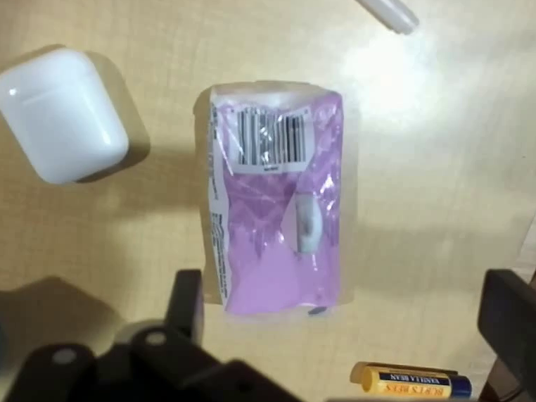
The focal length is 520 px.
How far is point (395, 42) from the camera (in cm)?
25.7
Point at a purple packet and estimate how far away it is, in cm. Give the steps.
Location: (280, 210)
Edge pixels: (275, 82), (275, 311)
Size in the image = 311 - 82 = 229 px
Real size ~ 11.4 cm
Distance from the camera = focal length * real size / size in the image = 520 * 11.4 / 229 = 25.9 cm
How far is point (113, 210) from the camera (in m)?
0.262
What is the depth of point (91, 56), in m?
0.236
